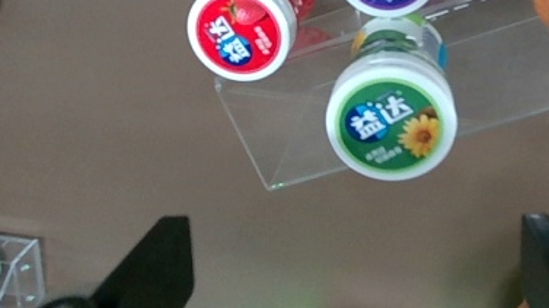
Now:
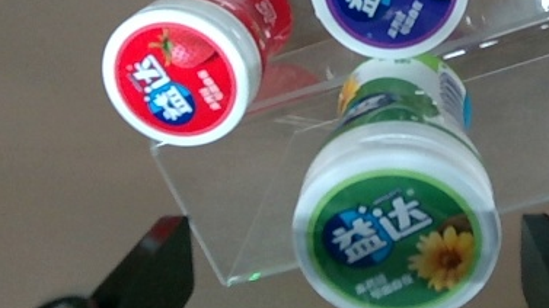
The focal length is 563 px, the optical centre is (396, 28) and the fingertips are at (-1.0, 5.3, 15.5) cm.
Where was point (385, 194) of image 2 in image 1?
[383, 94]
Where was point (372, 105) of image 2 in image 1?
[375, 45]
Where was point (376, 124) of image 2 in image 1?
[377, 53]
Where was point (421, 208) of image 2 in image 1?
[406, 103]
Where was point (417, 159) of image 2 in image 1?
[402, 72]
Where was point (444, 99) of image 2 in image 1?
[425, 43]
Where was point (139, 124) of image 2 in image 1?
[212, 66]
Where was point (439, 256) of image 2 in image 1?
[417, 134]
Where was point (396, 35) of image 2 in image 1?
[392, 0]
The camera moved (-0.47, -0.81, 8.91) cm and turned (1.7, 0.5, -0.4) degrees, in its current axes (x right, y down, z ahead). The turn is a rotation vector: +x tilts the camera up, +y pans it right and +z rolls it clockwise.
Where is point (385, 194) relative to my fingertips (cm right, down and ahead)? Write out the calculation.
Same point in image 1: (383, 94)
Lens distortion: small
Without the rotation = (383, 94) rotated by (-1.7, -0.5, 0.4) degrees = (378, 111)
Shift in y = 111 - 194 = -83 px
Pixels from centre = 111 - 28 = 83 px
Depth = (focal length * move down - pixels from centre * move ahead) / shift = (563 * (-0.81) - 83 * 8.91) / (-83) = (-456.03 - 739.53) / (-83) = -1195.56 / (-83) = 14.4 cm
Right of the camera = (x - centre x) * depth / focal length = (385 - 396) * 14.4 / 563 = -0.3 cm
Down from the camera = (y - centre y) * depth / focal length = (194 - 28) * 14.4 / 563 = 4.2 cm
Offset = (right, down, depth) - fingertips = (-0.3, 4.2, 14.4) - (-1.0, 5.3, 15.5) = (0.7, -1.1, -1.1) cm
Would closing now pinch that exact spot? maybe
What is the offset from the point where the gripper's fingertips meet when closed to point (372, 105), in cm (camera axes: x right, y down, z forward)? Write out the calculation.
Same point in image 1: (375, 45)
Lens distortion: small
Without the rotation = (375, 45) rotated by (-1.7, -0.5, 0.4) degrees = (370, 62)
Shift in y = 62 - 105 = -43 px
Pixels from centre = 62 - 28 = 34 px
Depth = (focal length * move down - pixels from centre * move ahead) / shift = (563 * (-0.81) - 34 * 8.91) / (-43) = (-456.03 - 302.94) / (-43) = -758.97 / (-43) = 17.7 cm
Right of the camera = (x - centre x) * depth / focal length = (372 - 396) * 17.7 / 563 = -0.8 cm
Down from the camera = (y - centre y) * depth / focal length = (105 - 28) * 17.7 / 563 = 2.4 cm
Offset = (right, down, depth) - fingertips = (-0.8, 2.4, 17.7) - (-1.0, 5.3, 15.5) = (0.2, -2.9, 2.2) cm
Would closing now pinch that exact spot? no
